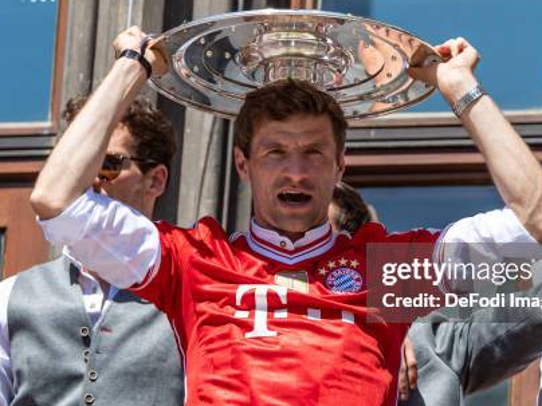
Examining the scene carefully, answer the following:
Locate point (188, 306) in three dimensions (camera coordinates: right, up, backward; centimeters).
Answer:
(-18, -22, -719)

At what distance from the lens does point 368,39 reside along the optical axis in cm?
733

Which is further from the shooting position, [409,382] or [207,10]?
[207,10]

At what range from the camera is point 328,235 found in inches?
290

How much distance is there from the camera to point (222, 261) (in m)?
7.22

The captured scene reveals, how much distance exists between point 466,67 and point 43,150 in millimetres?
2686

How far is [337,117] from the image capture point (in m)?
7.42

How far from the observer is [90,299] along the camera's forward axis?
8055mm

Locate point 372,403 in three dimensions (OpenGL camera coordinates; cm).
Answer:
(21, -42, -697)

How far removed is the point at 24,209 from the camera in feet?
32.1

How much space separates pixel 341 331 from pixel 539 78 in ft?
8.76

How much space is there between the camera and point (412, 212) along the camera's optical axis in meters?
9.53

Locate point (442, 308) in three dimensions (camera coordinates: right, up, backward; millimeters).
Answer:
(389, -241, -7664)

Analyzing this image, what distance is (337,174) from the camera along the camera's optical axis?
24.4 ft

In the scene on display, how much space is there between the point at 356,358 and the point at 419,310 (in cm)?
32

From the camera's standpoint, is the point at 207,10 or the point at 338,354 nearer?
the point at 338,354

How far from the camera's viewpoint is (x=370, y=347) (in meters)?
7.06

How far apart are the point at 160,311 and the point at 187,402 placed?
90cm

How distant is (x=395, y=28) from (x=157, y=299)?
2.55ft

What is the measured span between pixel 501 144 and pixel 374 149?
94.2 inches
